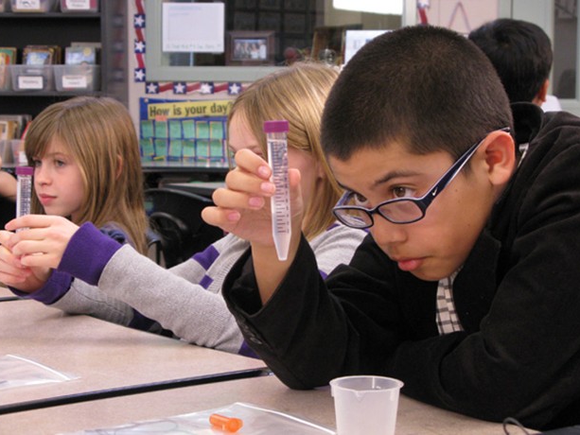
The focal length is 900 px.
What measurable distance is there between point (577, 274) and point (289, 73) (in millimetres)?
828

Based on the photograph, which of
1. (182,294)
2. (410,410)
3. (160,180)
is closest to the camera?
(410,410)

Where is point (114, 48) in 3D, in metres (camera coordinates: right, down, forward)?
(-0.85, -0.82, 4.41)

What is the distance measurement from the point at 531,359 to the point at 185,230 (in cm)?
212

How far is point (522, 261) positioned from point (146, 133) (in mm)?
3792

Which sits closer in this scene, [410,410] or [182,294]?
[410,410]

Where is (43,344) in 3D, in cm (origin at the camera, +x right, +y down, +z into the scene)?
(-37, 19, 134)

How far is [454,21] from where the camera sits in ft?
14.6

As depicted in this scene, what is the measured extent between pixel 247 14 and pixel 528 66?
2148 mm

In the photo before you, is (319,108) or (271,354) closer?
(271,354)

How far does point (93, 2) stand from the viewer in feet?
13.9

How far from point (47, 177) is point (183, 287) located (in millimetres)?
930

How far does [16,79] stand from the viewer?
4.28 meters

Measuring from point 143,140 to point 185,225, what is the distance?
5.62ft

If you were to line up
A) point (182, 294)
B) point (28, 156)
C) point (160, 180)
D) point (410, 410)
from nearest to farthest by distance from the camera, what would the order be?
point (410, 410), point (182, 294), point (28, 156), point (160, 180)

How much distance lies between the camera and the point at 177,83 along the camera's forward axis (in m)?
4.59

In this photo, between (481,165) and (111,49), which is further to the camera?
(111,49)

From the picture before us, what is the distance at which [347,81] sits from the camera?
3.48ft

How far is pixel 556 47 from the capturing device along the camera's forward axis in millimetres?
4355

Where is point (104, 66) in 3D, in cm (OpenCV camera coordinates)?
(-88, -71, 428)

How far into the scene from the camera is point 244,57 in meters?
4.54

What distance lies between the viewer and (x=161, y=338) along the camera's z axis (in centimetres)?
138

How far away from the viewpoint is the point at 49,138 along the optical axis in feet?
7.23
